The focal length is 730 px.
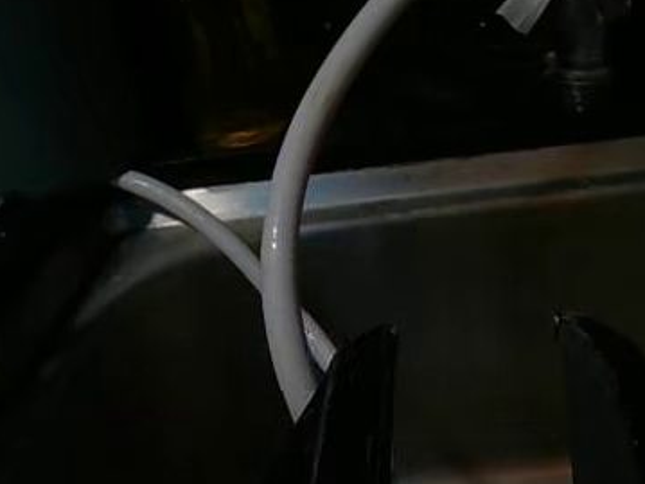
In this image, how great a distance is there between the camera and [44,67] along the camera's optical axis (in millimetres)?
328

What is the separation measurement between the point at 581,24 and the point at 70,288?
0.899 feet

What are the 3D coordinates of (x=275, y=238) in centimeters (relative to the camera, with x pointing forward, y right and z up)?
(22.3, -1.4, 0.1)

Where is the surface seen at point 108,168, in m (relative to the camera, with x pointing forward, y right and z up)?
(0.362, -0.101, 0.035)

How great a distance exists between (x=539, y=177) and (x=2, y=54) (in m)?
0.24

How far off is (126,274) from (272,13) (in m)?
0.15

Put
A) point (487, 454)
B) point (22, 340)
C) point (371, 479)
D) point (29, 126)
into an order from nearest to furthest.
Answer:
point (371, 479) < point (22, 340) < point (29, 126) < point (487, 454)

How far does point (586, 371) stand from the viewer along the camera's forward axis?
0.09 m

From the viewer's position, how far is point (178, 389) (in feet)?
1.15

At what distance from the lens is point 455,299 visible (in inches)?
14.56

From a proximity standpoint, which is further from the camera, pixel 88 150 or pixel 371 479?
pixel 88 150

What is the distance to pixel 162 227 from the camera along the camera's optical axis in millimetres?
366

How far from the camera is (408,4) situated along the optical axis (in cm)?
24.0

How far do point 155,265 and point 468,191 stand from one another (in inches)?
6.02

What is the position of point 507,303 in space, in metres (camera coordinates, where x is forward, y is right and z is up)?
(0.370, 0.096, -0.032)

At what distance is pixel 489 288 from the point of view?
367mm

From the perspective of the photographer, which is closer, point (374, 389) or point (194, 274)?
point (374, 389)

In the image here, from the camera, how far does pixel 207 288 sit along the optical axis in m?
0.35

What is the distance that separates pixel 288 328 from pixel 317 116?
67 millimetres

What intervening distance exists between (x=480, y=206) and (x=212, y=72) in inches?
5.88

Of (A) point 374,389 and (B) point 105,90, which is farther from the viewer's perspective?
(B) point 105,90

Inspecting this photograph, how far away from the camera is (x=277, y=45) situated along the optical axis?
37.9 centimetres

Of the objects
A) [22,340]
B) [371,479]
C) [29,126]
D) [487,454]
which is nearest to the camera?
[371,479]
